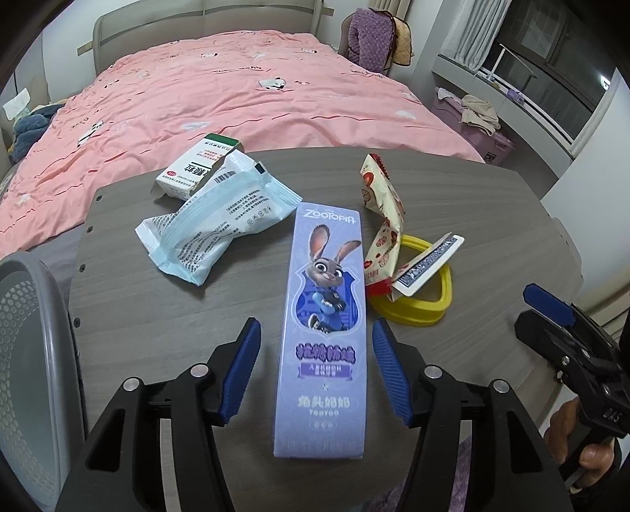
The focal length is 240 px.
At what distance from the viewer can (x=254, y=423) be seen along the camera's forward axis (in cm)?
11.4

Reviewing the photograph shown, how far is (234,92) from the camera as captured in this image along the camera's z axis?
0.495m

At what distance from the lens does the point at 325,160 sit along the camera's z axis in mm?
238

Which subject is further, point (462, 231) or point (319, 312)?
point (462, 231)

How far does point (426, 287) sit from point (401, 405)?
126 mm

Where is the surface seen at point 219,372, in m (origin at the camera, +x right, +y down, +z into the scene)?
(-0.034, 0.037, 0.076)

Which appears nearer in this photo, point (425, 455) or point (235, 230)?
point (425, 455)

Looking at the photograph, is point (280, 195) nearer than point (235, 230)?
No

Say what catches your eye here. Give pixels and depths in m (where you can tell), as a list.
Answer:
- grey table (158, 307): 0.135 m
- grey basket (27, 355)
- purple bunny box (325, 322): 0.115 m

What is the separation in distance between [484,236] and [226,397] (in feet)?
0.964

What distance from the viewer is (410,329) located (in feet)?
0.527

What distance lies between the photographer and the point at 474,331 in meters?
0.169

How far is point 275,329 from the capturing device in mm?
145

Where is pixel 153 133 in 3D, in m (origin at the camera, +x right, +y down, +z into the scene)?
(-0.341, -0.285, 0.363)

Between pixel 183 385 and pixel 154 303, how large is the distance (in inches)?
3.82

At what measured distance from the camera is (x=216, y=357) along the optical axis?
0.275 ft

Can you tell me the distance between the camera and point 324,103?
1.671ft

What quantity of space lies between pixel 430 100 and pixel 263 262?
2.289 m
